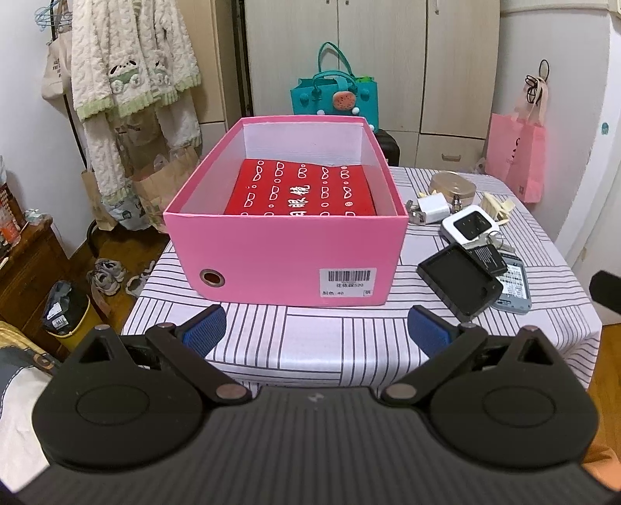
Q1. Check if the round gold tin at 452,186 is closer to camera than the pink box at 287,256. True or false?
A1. False.

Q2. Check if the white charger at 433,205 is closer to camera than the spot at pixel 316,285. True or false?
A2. False.

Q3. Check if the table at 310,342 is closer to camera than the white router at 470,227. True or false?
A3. True.

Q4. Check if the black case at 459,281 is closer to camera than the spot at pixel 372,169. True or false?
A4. True.

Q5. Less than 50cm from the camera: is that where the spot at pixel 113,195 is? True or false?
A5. False.

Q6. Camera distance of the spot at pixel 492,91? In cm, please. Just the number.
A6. 97.4

